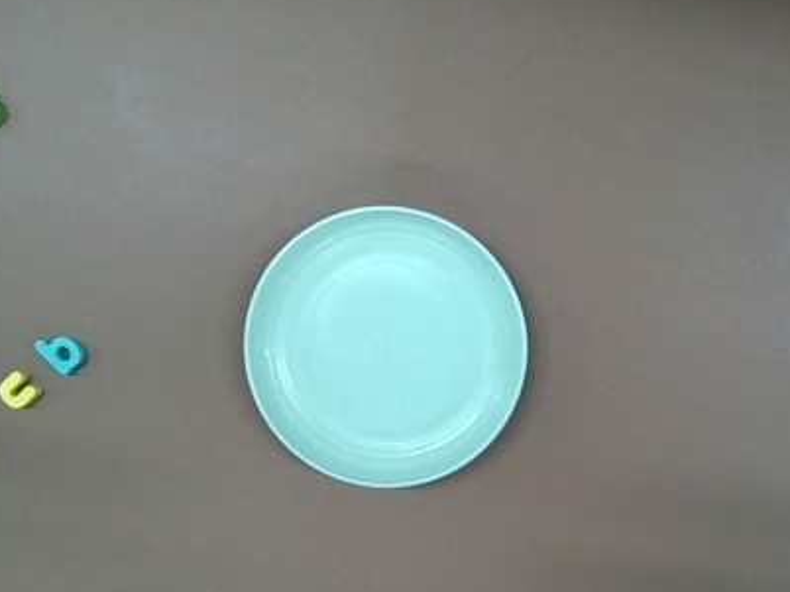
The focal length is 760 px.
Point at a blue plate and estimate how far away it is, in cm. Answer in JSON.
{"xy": [386, 333], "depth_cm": 55.0}
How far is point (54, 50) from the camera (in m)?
0.543
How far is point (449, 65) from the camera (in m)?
0.536
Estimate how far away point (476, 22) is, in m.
0.533
